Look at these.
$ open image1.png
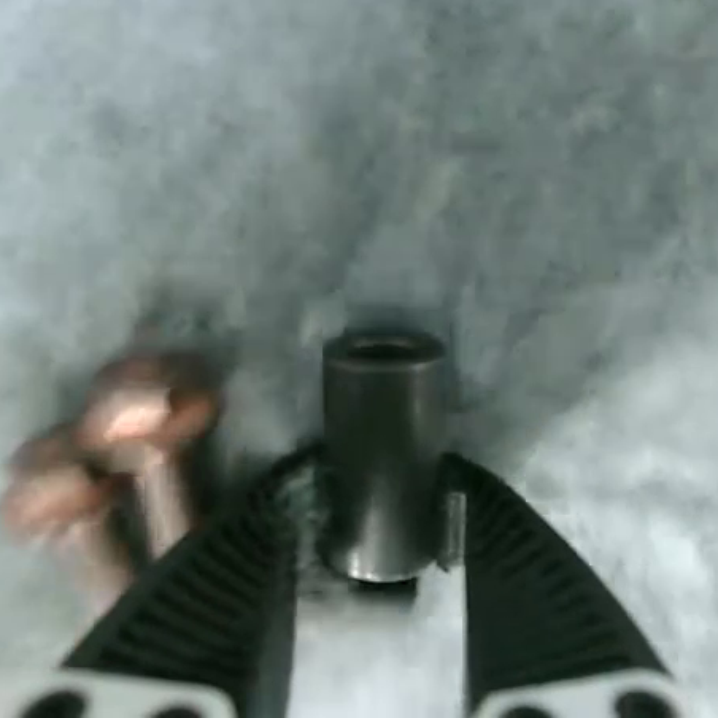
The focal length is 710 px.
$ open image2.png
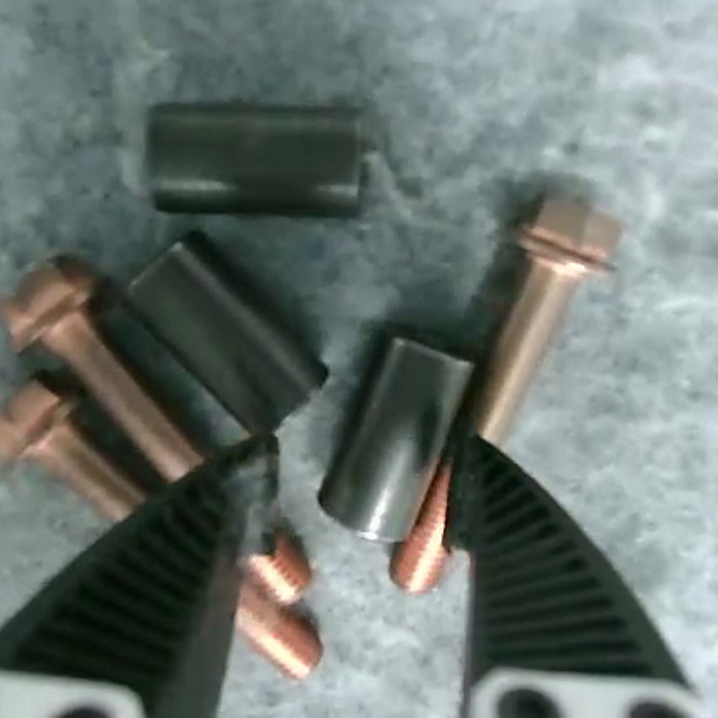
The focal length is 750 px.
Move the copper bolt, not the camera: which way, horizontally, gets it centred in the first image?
right

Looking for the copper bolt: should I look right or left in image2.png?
left

